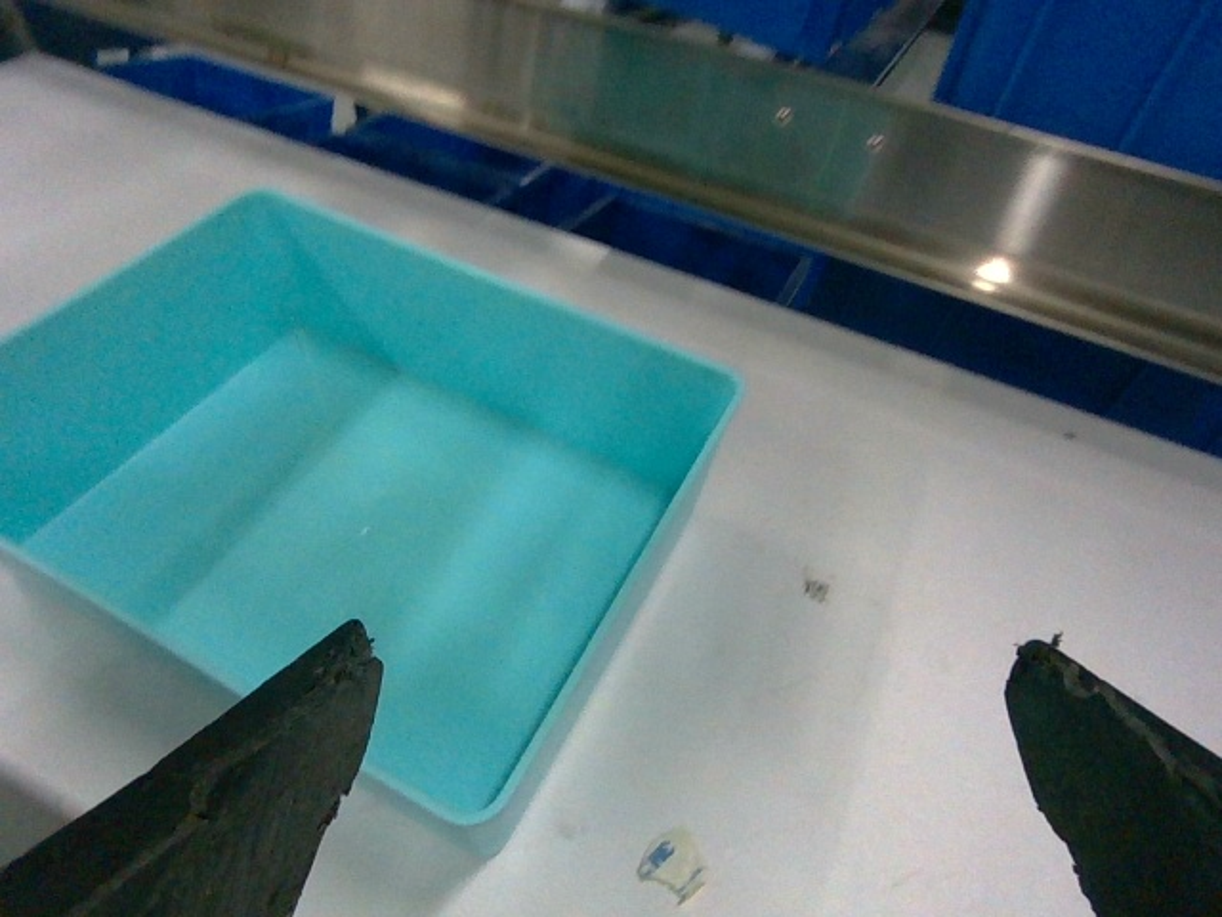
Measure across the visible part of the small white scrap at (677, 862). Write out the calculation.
Actual size ≈ 2.6 cm
Edge pixels: (650, 846), (704, 878)
Size in the image = √((704 - 650)² + (878 - 846)²) = 63 px
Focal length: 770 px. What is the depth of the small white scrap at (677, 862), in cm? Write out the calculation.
Depth = focal length × actual size / size in the image = 770 × 2.6 / 63 = 31.8 cm
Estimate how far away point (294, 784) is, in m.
0.081
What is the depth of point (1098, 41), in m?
0.392
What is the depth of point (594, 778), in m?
0.342
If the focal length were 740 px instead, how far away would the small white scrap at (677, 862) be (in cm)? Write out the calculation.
Depth = focal length × actual size / size in the image = 740 × 2.6 / 63 = 30.5 cm
